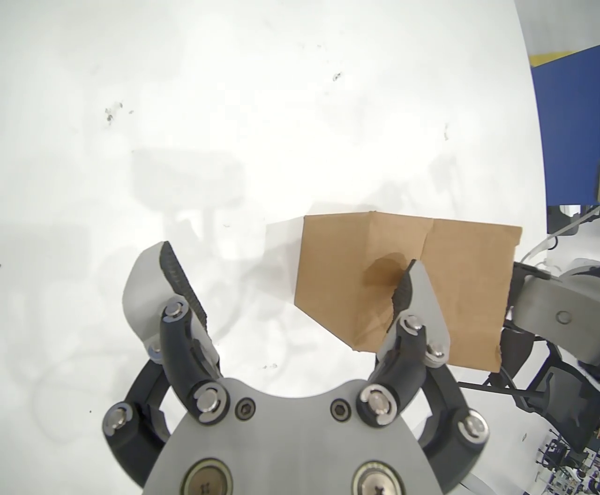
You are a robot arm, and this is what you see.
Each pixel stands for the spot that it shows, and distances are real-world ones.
Q: What distance separates the spot at (x=50, y=251) from the spot at (x=428, y=24)? No need to be exact. Don't use digits.
A: Four hundred six millimetres.
Q: Now find how far the spot at (x=325, y=150) is from the spot at (x=437, y=317). No need to be exact. Don't use digits.
A: One hundred fifty-nine millimetres.
Q: Depth to the spot at (x=426, y=165), please. No need to be exact. Don't use digits.
A: Two hundred fifty-one millimetres.
Q: Can you tell how much farther the camera is from the spot at (x=437, y=317) than from the spot at (x=347, y=405)? No need to be exact. Don't use digits.
A: Thirty-three millimetres.
Q: What's the camera-distance offset of the spot at (x=428, y=24) beyond the spot at (x=325, y=150)? No need to be exact. Don't use digits.
A: Thirty-two millimetres.
Q: Estimate how far from the lens the spot at (x=279, y=65) is. No need to be exact. Don't use digits.
A: One hundred sixty-nine millimetres.
